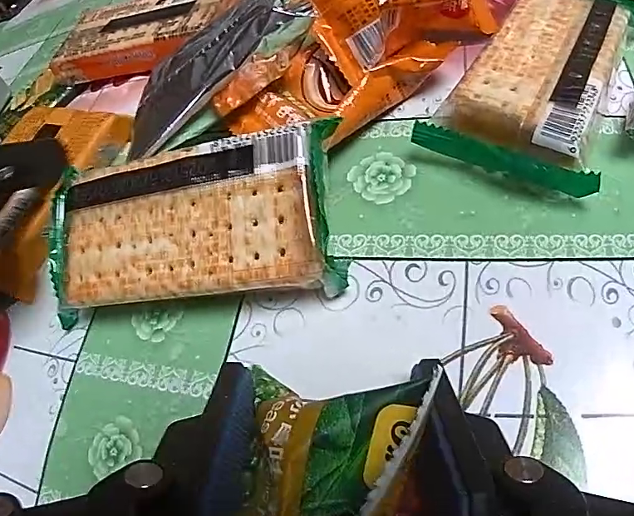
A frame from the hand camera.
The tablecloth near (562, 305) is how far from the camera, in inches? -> About 5.0 in.
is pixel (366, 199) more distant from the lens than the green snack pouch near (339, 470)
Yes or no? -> Yes.
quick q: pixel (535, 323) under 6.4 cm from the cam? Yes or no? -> No.
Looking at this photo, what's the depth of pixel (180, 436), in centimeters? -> About 9.2 cm.
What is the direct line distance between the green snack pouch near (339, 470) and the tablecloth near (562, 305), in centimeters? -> About 7.5 cm.
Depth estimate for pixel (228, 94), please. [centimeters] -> About 16.9 cm.
